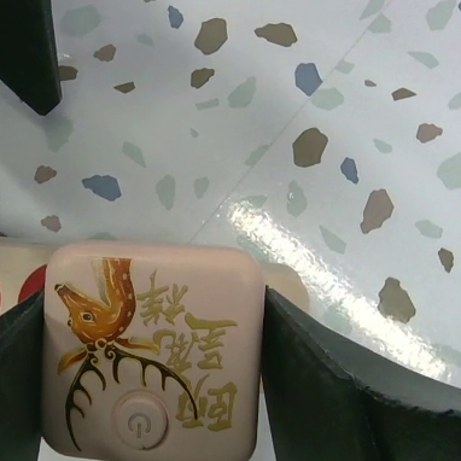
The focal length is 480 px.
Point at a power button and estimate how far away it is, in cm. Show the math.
Position in the image: (139, 414)
Opposite edges: (140, 392), (140, 449)
Apparent size = 449 - 392 = 57 px
Physical size ≈ 1.4 cm
Depth = focal length × physical size / apparent size = 480 × 1.4 / 57 = 11.8 cm
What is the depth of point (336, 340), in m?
0.099
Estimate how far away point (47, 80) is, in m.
0.196
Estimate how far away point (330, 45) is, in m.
0.218
